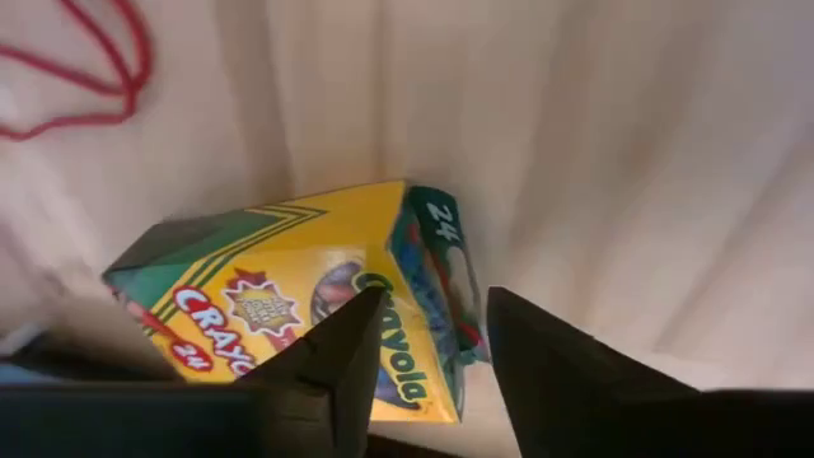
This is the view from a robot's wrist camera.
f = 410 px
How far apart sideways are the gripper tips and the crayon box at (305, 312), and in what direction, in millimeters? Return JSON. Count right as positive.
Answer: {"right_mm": -36}
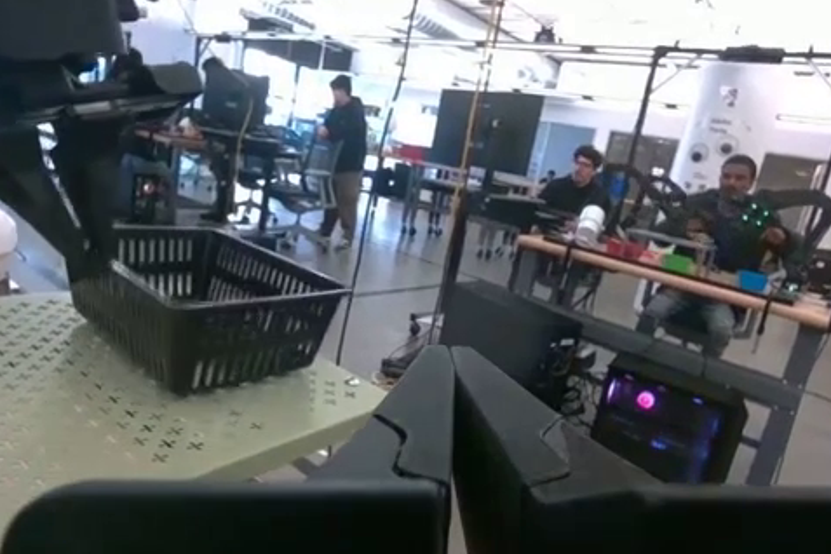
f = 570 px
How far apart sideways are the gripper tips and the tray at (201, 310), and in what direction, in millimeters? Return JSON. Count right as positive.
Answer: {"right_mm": -99}
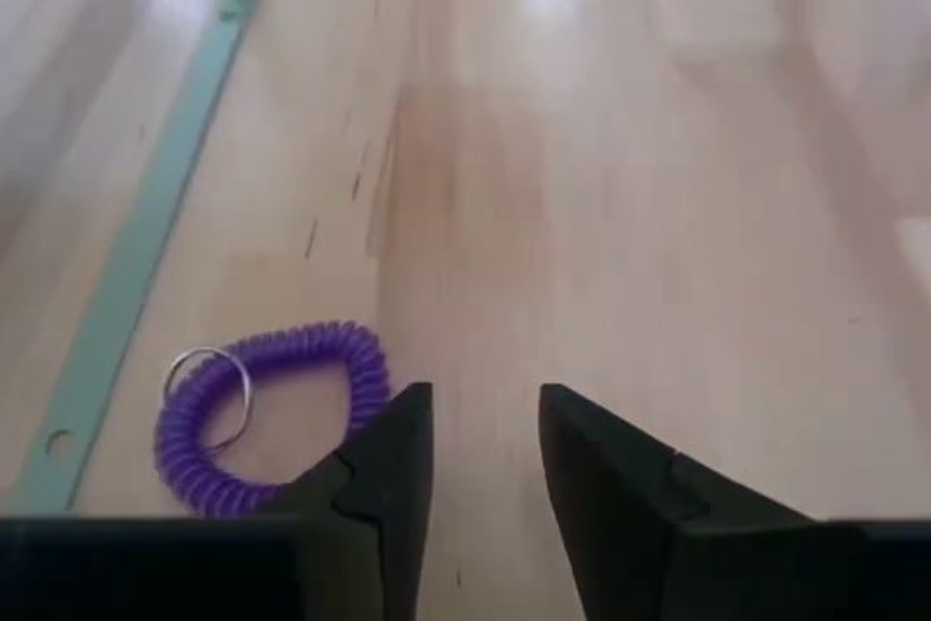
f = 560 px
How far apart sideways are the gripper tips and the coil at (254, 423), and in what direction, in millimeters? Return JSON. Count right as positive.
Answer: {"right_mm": -53}
